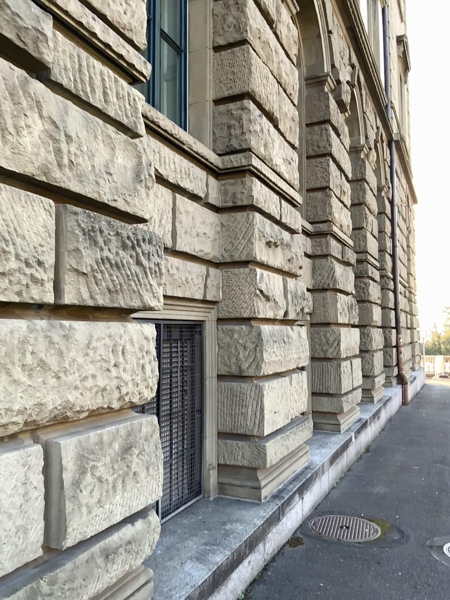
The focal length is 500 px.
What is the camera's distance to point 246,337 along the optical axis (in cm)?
441

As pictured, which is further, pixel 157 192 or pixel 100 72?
pixel 157 192

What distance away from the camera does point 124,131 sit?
8.96 ft

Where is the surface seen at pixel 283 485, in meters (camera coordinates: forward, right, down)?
(4.67, 0.56, 1.80)

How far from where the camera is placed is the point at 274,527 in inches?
159

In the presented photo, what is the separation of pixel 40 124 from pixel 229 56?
302cm

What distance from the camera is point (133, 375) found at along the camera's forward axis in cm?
257

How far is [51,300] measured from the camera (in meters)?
2.07

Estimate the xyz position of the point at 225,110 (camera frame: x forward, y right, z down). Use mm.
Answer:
(4512, 9, -1659)

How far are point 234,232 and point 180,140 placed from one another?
941 millimetres

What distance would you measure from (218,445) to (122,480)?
2.06 m

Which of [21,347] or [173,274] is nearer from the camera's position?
[21,347]

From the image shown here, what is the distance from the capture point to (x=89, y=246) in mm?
2258

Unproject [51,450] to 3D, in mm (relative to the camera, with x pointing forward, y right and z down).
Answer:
(2029, -702, 637)

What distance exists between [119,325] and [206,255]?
6.13ft

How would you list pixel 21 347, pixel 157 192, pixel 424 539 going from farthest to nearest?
pixel 424 539 > pixel 157 192 > pixel 21 347

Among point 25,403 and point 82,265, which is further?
point 82,265

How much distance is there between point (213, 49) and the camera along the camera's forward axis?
4.58m

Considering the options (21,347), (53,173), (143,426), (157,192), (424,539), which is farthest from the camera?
(424,539)

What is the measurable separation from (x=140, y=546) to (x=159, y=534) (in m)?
0.94

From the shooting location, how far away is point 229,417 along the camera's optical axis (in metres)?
4.38

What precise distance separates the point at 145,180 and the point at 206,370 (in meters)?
2.02

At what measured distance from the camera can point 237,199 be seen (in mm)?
4547
